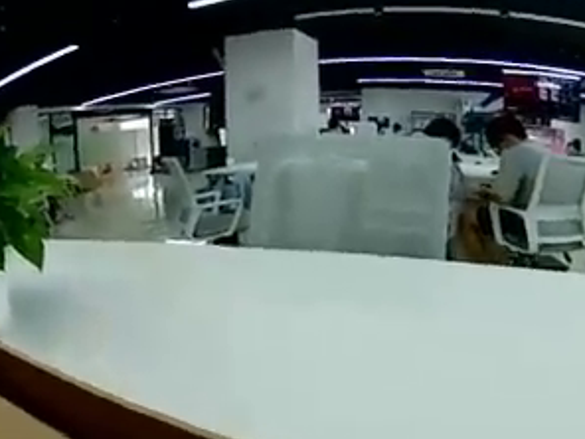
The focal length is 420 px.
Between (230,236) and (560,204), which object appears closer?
(560,204)

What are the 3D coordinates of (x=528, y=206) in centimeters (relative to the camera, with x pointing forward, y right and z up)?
(199.3, 126.3, 10.8)

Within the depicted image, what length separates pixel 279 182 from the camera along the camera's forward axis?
0.959 m

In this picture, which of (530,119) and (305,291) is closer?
(305,291)

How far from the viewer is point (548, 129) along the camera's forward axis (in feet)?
8.699

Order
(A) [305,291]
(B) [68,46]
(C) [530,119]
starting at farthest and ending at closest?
(B) [68,46]
(C) [530,119]
(A) [305,291]

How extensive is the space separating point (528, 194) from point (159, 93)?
14.791 ft

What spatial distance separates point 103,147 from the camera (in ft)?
16.223

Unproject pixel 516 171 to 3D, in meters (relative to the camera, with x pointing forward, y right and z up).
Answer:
(2.127, 1.265, 0.316)

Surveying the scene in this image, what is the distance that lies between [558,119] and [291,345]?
9.847 feet

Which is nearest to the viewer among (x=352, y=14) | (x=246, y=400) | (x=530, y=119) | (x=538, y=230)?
(x=246, y=400)

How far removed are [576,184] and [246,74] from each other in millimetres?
3924

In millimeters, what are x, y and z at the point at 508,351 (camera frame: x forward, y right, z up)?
(438, 263, -153)

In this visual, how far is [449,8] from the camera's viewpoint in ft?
13.803

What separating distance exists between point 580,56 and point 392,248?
19.465ft

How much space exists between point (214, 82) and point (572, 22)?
14.759 feet

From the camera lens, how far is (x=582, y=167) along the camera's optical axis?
192.6 cm

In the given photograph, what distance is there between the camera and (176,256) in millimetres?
913

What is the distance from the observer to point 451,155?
0.838 metres

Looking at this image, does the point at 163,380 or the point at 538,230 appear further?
the point at 538,230

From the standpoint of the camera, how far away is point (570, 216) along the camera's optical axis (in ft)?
6.713

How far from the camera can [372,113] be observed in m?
5.243

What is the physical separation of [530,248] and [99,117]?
5.020 meters
